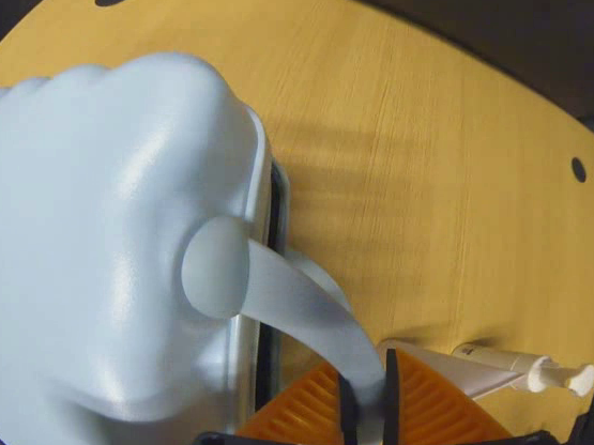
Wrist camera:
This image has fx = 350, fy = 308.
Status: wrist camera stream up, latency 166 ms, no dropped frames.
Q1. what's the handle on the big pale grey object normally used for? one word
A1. Carrying

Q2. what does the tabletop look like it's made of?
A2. It looks like it's made of wood.

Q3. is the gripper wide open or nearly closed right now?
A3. It's nearly closed, with the fingertips close together.

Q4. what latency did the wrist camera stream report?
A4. The wrist camera stream reported a latency of 166 ms.

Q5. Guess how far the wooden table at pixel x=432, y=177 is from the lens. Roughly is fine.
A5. 15 inches

